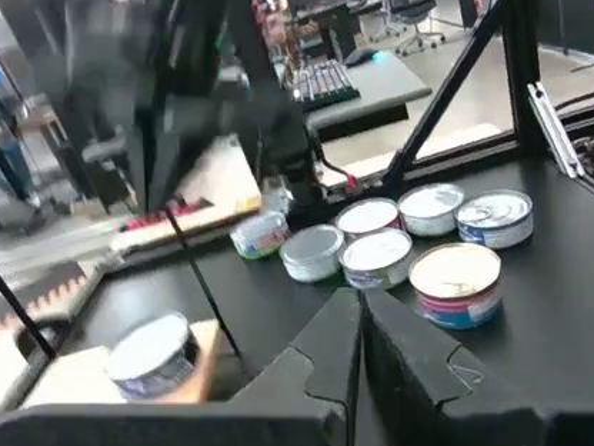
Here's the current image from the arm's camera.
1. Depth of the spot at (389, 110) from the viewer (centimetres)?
I'd estimate 100.3 cm.
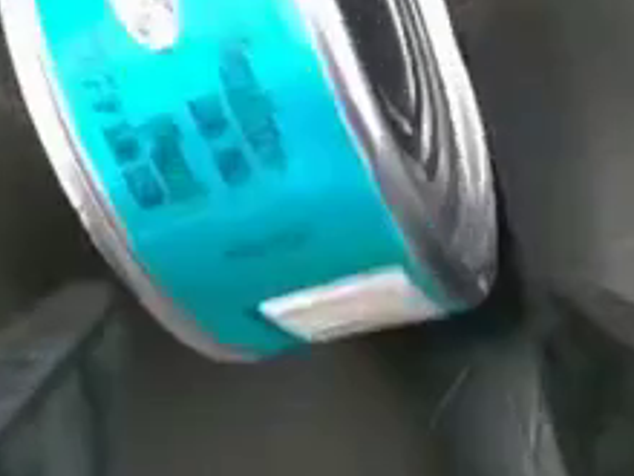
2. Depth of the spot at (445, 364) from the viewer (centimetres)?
I'd estimate 14.5 cm.
